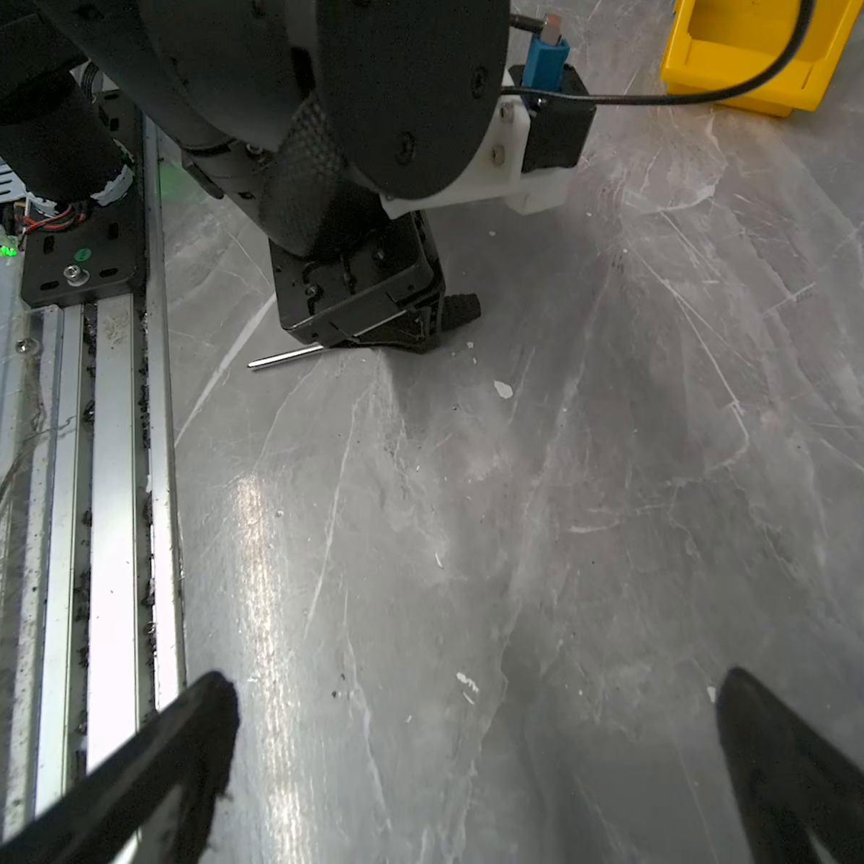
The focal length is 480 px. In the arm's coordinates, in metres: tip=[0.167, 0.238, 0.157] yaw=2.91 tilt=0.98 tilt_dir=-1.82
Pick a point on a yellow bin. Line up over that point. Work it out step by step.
Yellow bin: at (705, 61)
Where the gripper would land: (455, 700)
Offset right in the picture ≈ 0.188 m
Offset up in the picture ≈ 0.397 m
Picture right, in the arm's axes = (cos(yaw), sin(yaw)) = (cos(2.91), sin(2.91)) = (-0.973, 0.230)
Picture up, in the arm's axes = (-sin(yaw), cos(yaw)) = (-0.230, -0.973)
Move = offset right × picture right + offset up × picture up = 0.188 × (-0.973, 0.230) + 0.397 × (-0.230, -0.973) = (-0.274, -0.343) m
Target = tip + move = (0.167, 0.238) + (-0.274, -0.343) = (-0.107, -0.105) m
Length of the move = √((-0.274)² + (-0.343)²) = 0.439 m
Lined up already (within 0.02 m)? 0.439 ≥ 0.02, so no
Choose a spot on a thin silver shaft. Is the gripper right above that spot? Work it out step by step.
Thin silver shaft: at (273, 361)
Where the gripper would land: (455, 700)
Offset right in the picture ≈ -0.113 m
Offset up in the picture ≈ 0.176 m
Picture right, in the arm's axes = (cos(yaw), sin(yaw)) = (cos(2.91), sin(2.91)) = (-0.973, 0.230)
Picture up, in the arm's axes = (-sin(yaw), cos(yaw)) = (-0.230, -0.973)
Move = offset right × picture right + offset up × picture up = -0.113 × (-0.973, 0.230) + 0.176 × (-0.230, -0.973) = (0.069, -0.197) m
Target = tip + move = (0.167, 0.238) + (0.069, -0.197) = (0.236, 0.041) m
Length of the move = √(0.069² + (-0.197)²) = 0.209 m
Lined up (within 0.02 m)? 0.209 ≥ 0.02, so no
